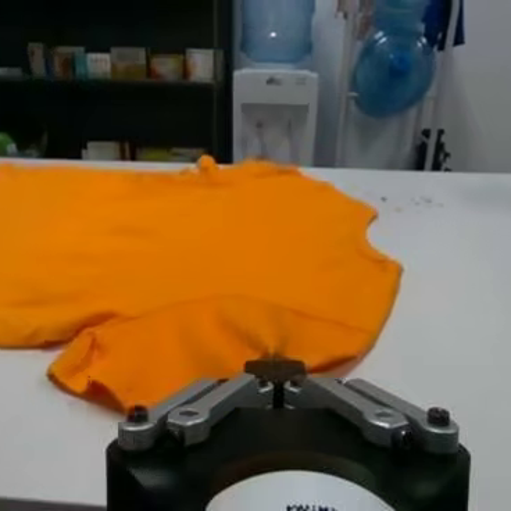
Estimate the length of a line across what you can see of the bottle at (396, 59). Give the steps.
Physical span ≈ 25.0 cm
Edge pixels: (357, 59), (433, 59)
Span in pixels = 433 - 357 = 76 px
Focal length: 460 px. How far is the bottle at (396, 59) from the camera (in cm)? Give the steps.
Distance = focal length * physical span / span in pixels = 460 * 25.0 / 76 = 151.3 cm
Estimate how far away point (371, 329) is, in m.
0.31
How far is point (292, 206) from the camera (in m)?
0.54
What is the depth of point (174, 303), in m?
0.32
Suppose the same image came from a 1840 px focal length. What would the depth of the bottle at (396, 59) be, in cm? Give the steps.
Distance = focal length * physical span / span in pixels = 1840 * 25.0 / 76 = 605.3 cm
